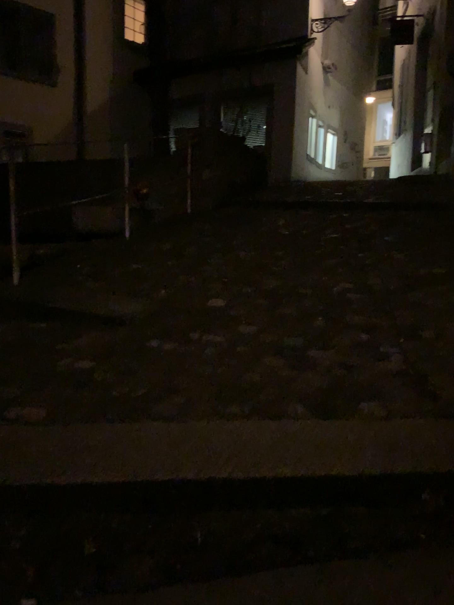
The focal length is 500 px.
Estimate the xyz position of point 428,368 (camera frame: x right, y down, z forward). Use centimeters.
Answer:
(82, 29, 203)

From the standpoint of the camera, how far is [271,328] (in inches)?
94.7

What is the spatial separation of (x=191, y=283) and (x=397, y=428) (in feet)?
5.40

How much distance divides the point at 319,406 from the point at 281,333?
2.13ft

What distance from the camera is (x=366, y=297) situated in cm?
279

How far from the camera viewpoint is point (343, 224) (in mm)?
4574

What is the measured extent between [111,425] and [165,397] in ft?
0.84

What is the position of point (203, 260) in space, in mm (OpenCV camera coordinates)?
(-156, -247, 3457)

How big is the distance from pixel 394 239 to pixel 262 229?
110cm

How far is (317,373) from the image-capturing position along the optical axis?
6.51ft

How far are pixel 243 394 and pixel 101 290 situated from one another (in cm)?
140

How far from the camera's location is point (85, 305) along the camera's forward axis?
2.71 m

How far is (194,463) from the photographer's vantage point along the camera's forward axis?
141 centimetres

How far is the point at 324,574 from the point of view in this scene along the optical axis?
3.74ft

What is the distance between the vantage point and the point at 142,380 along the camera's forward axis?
189cm

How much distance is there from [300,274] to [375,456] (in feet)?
5.95

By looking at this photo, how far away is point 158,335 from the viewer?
2.33 m

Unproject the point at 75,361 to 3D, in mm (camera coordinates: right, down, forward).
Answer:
(-617, 270, 2061)
